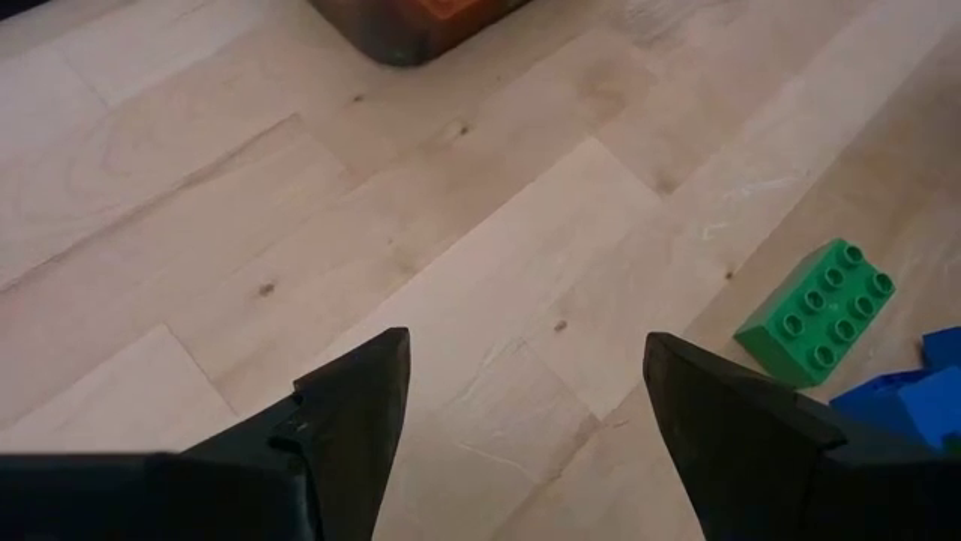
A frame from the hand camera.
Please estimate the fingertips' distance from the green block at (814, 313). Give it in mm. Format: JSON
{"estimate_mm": 157}
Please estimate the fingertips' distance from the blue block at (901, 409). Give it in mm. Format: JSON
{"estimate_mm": 171}
